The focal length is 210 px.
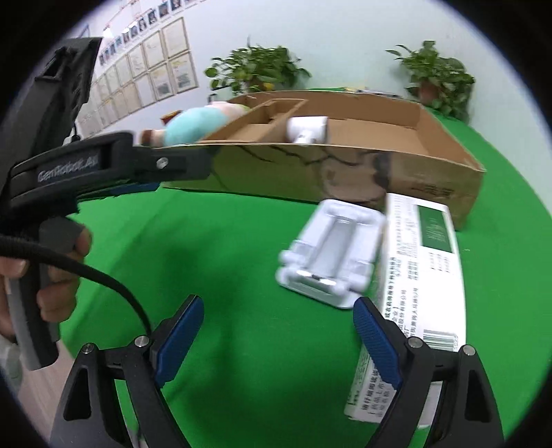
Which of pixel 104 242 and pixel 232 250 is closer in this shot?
pixel 232 250

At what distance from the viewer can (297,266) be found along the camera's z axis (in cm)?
13.9

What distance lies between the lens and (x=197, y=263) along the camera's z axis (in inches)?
7.36

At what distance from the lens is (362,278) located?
128 mm

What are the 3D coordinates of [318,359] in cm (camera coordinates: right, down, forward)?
(2.5, 7.7, 11.9)

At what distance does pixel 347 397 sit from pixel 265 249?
0.445 ft

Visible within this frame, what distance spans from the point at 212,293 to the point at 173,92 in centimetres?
174.9

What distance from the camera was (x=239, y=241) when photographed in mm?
199

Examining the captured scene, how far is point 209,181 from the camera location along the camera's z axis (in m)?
0.24

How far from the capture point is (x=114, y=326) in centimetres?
14.5

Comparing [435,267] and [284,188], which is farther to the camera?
[284,188]

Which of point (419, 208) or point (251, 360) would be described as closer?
point (251, 360)

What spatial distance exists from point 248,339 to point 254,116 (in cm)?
33.9

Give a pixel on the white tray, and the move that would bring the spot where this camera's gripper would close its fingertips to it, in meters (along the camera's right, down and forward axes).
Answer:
(330, 255), offset (0.034, -0.025, 0.015)

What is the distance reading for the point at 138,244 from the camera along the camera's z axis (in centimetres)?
21.9

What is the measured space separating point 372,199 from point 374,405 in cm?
16.2

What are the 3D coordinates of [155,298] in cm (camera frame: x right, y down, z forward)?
(-11.2, 5.4, 16.4)

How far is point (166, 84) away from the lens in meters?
1.16
